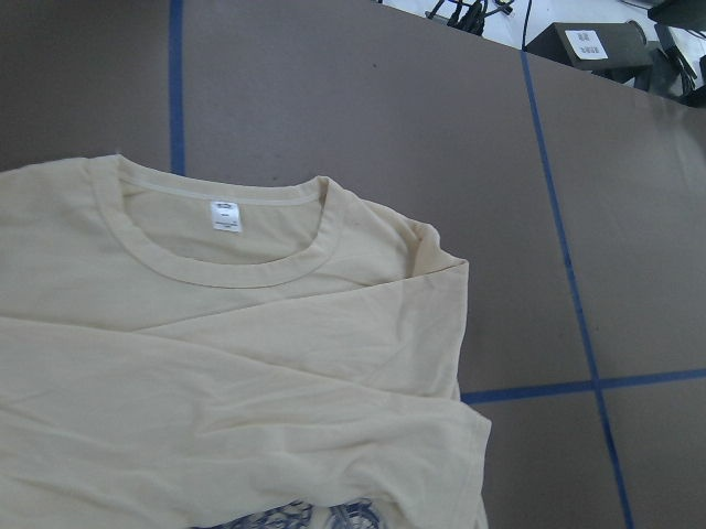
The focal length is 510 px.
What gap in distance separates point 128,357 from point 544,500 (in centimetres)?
35.9

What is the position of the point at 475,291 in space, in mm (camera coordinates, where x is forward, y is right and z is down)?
(475, 113, 22)

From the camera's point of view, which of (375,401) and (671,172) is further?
(671,172)

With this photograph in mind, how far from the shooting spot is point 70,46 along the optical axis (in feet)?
1.190

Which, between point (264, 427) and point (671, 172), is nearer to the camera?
point (264, 427)

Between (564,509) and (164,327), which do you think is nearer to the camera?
(164,327)

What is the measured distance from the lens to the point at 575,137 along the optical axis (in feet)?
2.036

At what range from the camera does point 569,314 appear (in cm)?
52.4

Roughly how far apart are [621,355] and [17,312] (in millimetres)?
545

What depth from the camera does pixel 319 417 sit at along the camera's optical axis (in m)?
0.363

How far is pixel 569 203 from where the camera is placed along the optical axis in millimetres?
577

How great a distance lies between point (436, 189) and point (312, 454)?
26.9 centimetres

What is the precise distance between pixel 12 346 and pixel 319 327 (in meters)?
0.193

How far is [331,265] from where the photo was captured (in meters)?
0.408

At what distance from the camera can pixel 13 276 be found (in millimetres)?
306

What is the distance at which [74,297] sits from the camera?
0.317m

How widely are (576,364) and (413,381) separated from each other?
20.3cm

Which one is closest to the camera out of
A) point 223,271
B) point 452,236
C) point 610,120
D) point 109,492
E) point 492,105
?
point 109,492

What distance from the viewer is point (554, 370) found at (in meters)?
0.492

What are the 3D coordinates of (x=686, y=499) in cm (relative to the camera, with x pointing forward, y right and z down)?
(52.6, 34.4, 24.0)

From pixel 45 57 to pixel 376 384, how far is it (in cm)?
33.1

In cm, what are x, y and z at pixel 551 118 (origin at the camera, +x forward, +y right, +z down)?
(60.8, 23.4, -17.7)

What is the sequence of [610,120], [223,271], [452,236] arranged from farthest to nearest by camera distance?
[610,120], [452,236], [223,271]
